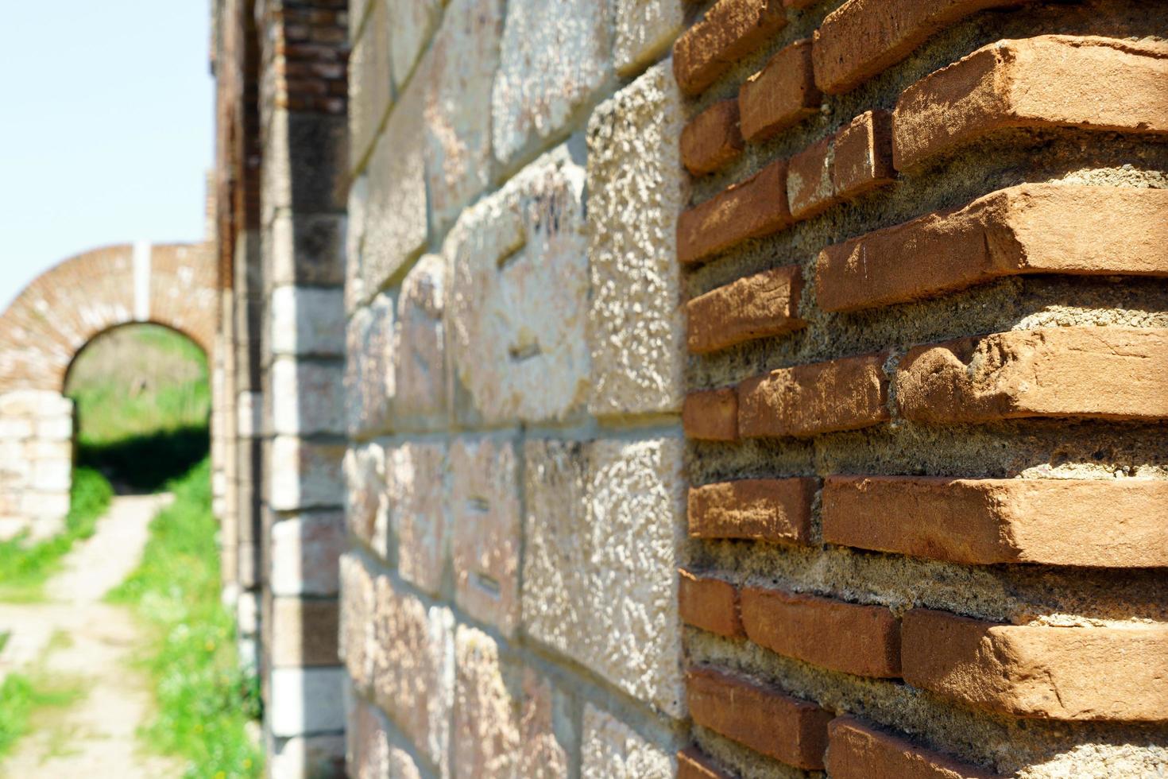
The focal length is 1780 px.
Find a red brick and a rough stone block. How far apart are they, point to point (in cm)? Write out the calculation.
Red brick: pixel (824, 631), depth ≈ 139.9 cm
Rough stone block: pixel (636, 249), depth ≈ 172.9 cm
Gap across the image ≈ 35.3 cm
Depth gap = 172.9 − 139.9 = 33.0 cm
Straight-line distance = √(gap across the image² + depth gap²) = √(35.3² + 33.0²) = 48.3 cm
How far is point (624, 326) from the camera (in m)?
1.758
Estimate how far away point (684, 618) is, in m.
1.628
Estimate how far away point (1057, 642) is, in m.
1.221
